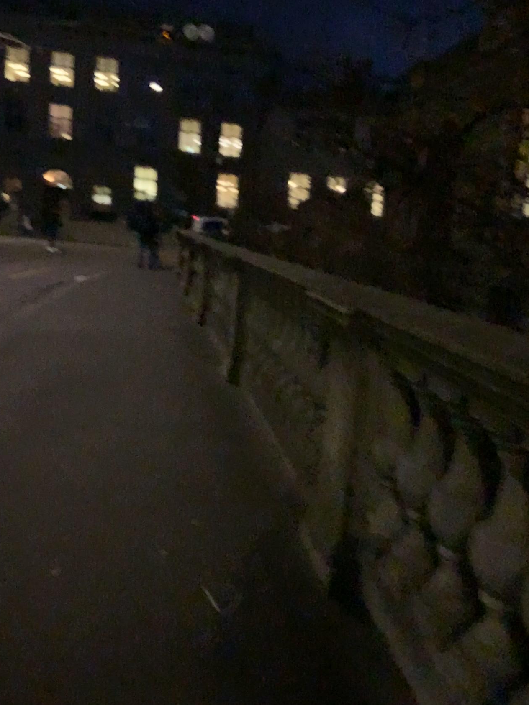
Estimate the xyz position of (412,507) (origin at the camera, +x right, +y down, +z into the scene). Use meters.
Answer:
(0.50, 0.52, 2.29)

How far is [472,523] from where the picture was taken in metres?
1.90

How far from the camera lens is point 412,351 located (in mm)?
2189

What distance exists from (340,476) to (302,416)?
841 millimetres

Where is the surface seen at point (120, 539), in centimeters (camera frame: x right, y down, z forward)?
(-60, 77, 282)

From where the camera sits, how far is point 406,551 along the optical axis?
2291mm

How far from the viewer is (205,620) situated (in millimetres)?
2288

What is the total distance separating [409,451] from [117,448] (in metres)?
2.05

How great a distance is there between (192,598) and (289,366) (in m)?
2.09

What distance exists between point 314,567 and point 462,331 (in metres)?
1.23

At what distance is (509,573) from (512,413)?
0.40 metres

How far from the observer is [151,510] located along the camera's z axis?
3.11 meters

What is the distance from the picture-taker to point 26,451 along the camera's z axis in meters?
3.78

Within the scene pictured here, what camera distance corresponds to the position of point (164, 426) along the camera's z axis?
4367mm

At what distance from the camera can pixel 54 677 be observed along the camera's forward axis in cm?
197

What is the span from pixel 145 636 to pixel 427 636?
881mm

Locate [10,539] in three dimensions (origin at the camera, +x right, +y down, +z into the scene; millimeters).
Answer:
(-1035, 761, 2762)

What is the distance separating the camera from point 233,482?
3.50m
